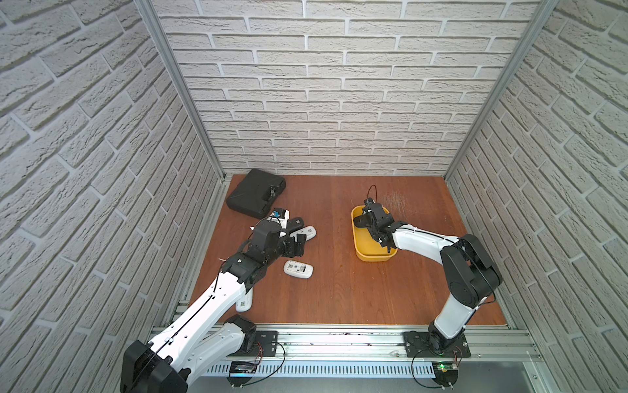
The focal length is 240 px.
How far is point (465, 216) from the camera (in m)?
1.130
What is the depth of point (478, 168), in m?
1.029
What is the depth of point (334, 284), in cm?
88.0
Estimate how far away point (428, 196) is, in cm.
115.7
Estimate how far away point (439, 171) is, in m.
1.243
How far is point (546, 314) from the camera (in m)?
0.714
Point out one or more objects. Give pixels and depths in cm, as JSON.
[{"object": "white mouse", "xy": [244, 304], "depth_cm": 81.3}, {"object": "black carrying case", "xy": [253, 196], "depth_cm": 107.0}]
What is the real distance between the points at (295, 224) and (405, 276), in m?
0.483
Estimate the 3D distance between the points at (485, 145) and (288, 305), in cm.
100.7
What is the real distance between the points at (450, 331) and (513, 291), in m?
0.411
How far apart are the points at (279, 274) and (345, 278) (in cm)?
24.9
